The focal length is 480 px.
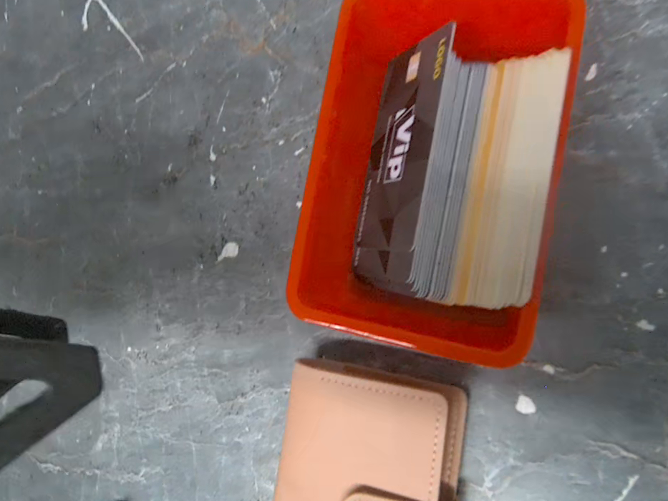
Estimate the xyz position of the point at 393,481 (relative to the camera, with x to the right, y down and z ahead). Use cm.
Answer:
(2.5, 8.8, 19.4)

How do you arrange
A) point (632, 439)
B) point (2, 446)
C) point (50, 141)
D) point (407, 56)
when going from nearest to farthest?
1. point (2, 446)
2. point (632, 439)
3. point (407, 56)
4. point (50, 141)

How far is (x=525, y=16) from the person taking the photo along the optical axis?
177mm

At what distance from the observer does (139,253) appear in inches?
11.13

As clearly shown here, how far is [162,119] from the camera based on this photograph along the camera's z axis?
28.8 cm

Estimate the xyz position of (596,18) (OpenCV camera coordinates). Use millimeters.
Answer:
(114, -94, 197)

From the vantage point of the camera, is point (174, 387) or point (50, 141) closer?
point (174, 387)

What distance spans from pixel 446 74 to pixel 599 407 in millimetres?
136

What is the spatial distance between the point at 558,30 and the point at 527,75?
0.024 m

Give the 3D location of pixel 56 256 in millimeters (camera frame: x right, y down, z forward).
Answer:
(-164, 3, 308)

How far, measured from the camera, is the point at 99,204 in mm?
299

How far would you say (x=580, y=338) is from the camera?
0.609 feet

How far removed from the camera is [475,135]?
17.2 cm

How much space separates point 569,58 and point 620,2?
6.5 cm

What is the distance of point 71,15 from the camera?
330 mm

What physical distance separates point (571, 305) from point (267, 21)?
207 millimetres

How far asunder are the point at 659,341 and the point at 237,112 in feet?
0.738

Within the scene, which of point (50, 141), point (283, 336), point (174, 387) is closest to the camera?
point (283, 336)

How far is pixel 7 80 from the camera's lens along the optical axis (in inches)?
13.67

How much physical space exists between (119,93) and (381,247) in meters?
0.200

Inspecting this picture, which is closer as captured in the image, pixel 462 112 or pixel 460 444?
pixel 462 112

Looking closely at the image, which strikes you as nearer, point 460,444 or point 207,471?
point 460,444

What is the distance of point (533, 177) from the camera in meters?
0.159
